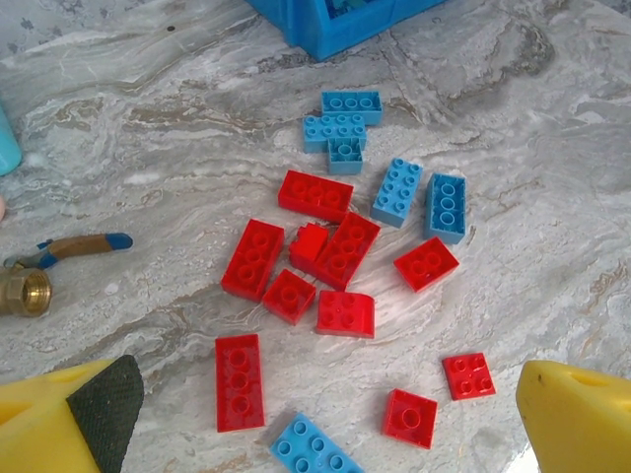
If the gripper pushed the small brass fitting seen at 25,290 sideways away from itself, which way would the small brass fitting seen at 25,290 slide, right or left, from the camera's view?
left
Is the list [the red flat plastic bricks seen at 325,247, the small brass fitting seen at 25,290] already sorted by image x from largest to smallest, with x growing rightward?
yes
